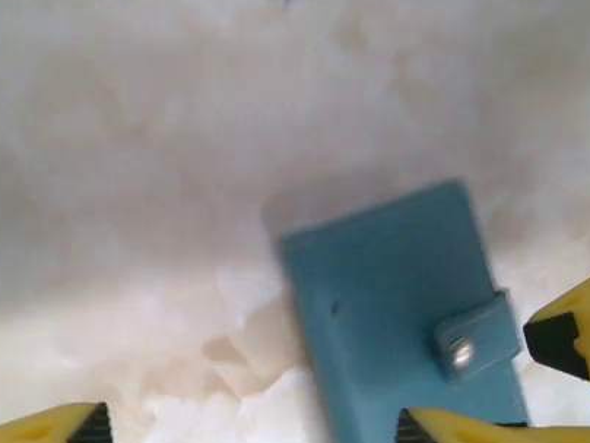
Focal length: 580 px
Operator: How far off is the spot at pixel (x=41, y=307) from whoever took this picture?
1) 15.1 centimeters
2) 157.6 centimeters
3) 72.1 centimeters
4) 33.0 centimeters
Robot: 1
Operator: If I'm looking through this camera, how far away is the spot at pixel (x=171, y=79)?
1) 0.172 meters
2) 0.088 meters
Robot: 1
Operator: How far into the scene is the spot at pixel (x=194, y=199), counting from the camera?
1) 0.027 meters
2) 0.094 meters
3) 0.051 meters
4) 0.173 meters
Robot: 4
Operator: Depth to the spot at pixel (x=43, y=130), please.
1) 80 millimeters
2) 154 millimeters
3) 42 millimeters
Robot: 2
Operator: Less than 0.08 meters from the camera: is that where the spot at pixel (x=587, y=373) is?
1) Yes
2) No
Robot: 2
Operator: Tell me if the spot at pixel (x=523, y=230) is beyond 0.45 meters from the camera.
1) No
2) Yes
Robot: 1
